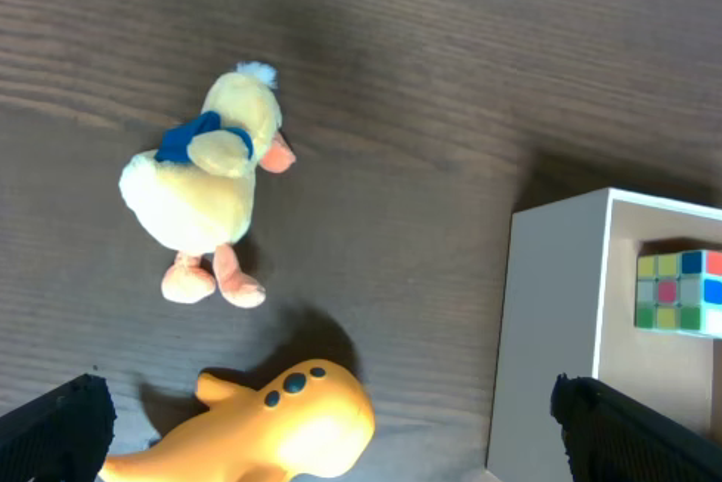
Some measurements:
Q1. Vertically, in the tool's frame, how far is it from the tool tip's line to the yellow toy at x=287, y=430?
A1. down by 5.4 in

Q2. How much lateral travel brings the tool tip in line with the yellow toy at x=287, y=430?
A2. left by 0.9 in

Q3. How far are you from the plush duck at x=188, y=181? Measure from the fingertips.
A3. 7.7 in

